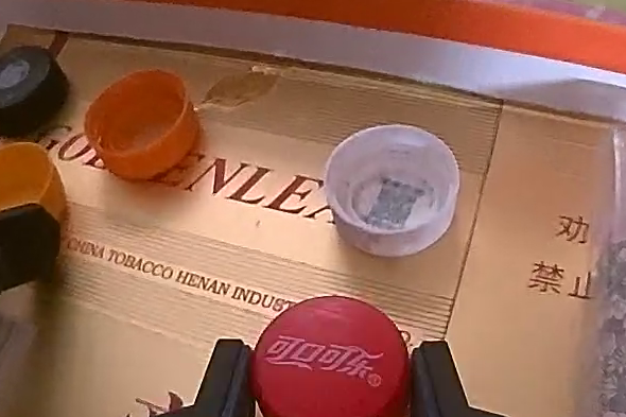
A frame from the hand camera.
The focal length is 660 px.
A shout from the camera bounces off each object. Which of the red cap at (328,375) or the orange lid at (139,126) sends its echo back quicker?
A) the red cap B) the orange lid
A)
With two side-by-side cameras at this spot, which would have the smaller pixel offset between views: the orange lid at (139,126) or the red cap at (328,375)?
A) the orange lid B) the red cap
A)
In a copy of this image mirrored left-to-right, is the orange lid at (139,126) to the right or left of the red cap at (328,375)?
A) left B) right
B)
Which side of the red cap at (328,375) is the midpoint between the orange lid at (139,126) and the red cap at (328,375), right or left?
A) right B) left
B)
